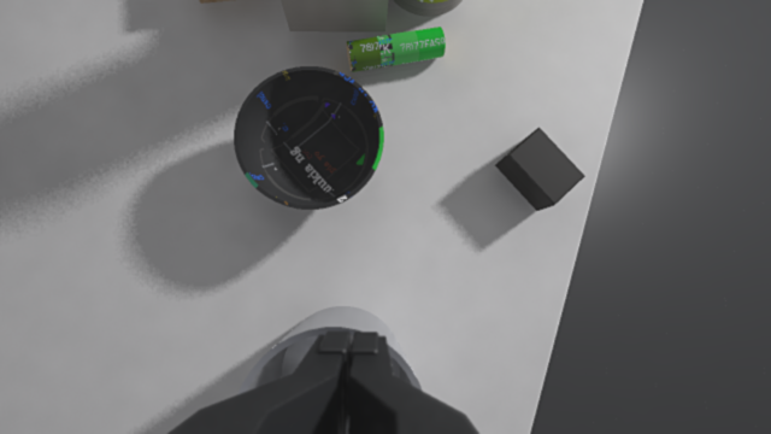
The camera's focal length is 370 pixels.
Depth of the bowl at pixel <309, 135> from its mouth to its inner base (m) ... 0.04m
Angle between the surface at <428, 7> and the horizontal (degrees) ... 90°
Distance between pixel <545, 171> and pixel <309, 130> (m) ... 0.17m
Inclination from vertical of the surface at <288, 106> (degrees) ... 36°
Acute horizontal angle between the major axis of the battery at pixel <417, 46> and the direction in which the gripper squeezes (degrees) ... 13°
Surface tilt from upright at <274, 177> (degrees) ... 37°
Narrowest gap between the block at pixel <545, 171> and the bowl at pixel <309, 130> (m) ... 0.09m
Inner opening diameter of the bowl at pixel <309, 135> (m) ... 0.09m
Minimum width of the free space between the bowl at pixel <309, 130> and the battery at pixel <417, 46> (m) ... 0.03m
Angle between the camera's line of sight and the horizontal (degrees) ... 81°
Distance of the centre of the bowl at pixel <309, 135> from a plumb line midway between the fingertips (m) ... 0.12m
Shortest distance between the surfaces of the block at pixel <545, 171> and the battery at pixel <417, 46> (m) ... 0.09m
